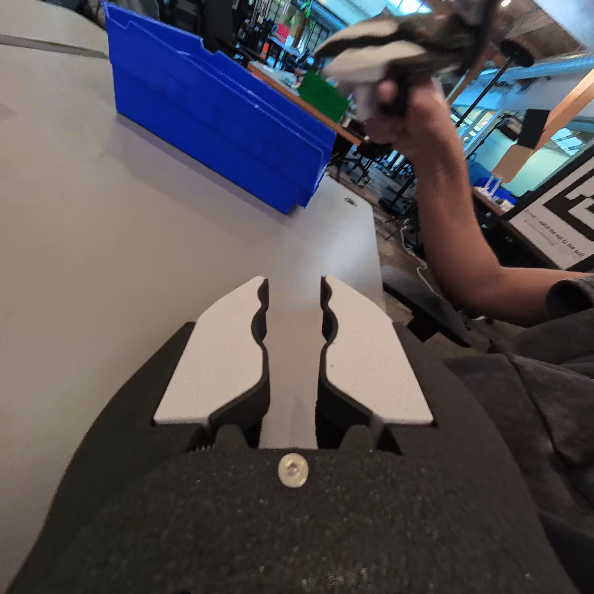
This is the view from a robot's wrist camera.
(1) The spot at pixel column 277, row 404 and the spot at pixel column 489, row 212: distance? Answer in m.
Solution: 2.427
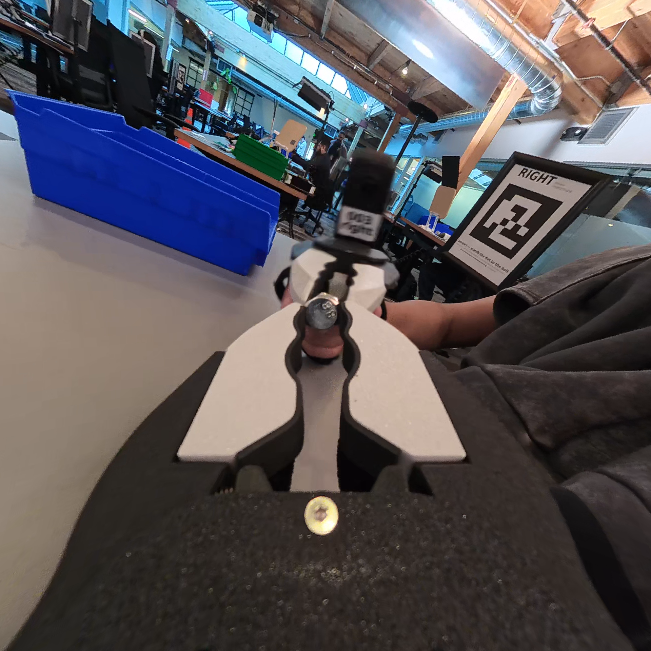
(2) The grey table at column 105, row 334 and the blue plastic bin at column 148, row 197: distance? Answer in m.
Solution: 0.208
